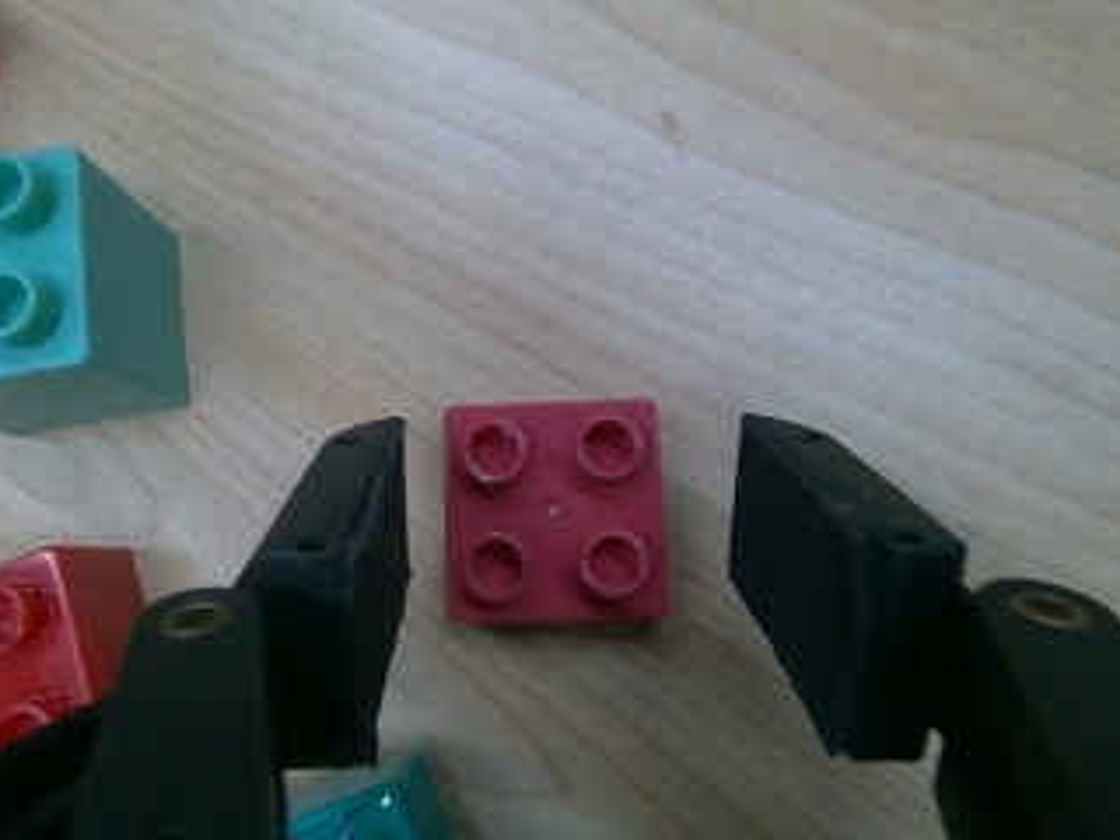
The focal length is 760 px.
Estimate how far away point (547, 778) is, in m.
0.112
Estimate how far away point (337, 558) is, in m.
0.067
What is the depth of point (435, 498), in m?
0.121
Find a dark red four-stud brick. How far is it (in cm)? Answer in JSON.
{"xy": [561, 516], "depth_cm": 10.8}
